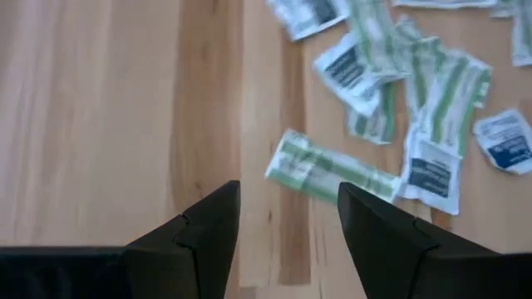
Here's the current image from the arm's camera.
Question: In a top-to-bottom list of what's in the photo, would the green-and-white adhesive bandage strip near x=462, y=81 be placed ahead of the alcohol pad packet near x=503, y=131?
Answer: Yes.

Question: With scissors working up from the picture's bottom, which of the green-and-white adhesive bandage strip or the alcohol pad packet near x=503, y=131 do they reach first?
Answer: The alcohol pad packet.

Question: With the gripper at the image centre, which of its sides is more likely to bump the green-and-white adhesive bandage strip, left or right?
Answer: Right.

